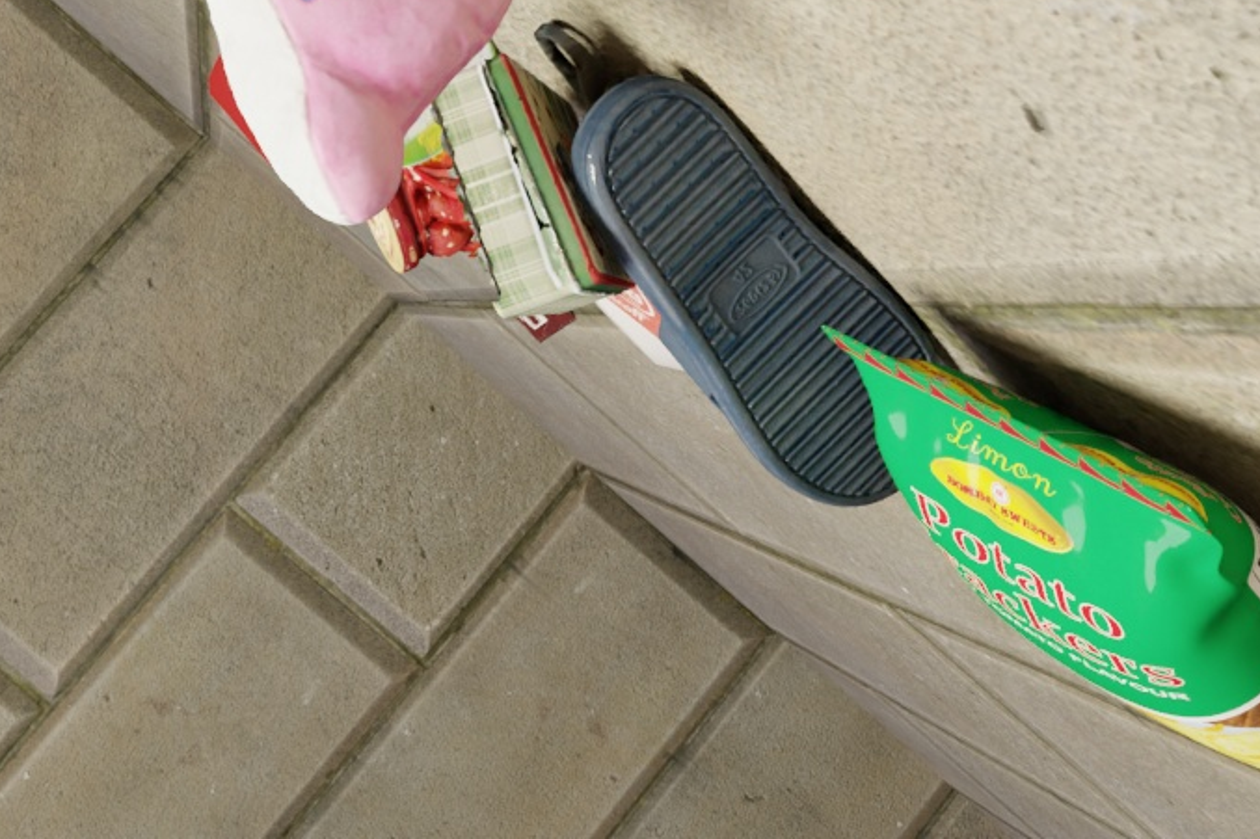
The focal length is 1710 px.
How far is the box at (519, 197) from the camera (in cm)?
83.7
